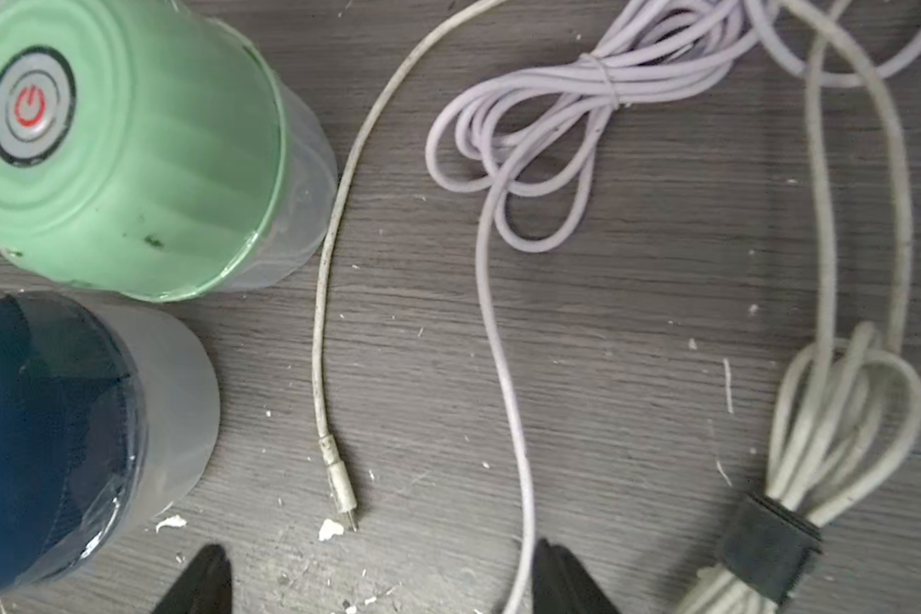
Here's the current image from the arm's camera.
If the gripper is at the image centre, which way, left or right, must it move in the image to reach the mint green grinder? Return JSON.

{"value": "left"}

A vertical line starts at the photo's centre and slides sideways. To cross the mint green grinder before reaching a side edge, which way should it slide, left or right? Return JSON.

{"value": "left"}

